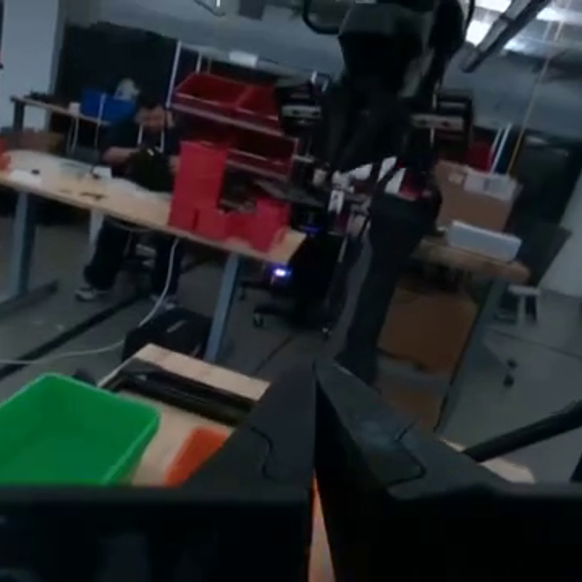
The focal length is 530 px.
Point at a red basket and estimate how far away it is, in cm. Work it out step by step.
Position in the image: (206, 91)
Edges: (180, 86), (238, 100)
Apparent size = √((238 − 180)² + (100 − 86)²) = 60 px
Real size ≈ 55.7 cm
Depth = focal length × real size ÷ apparent size = 530 × 55.7 ÷ 60 = 492.0 cm
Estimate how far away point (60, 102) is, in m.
4.91
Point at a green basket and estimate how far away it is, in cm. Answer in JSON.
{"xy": [65, 435], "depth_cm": 46.5}
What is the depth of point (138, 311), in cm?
346.5
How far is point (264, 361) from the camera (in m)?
3.16
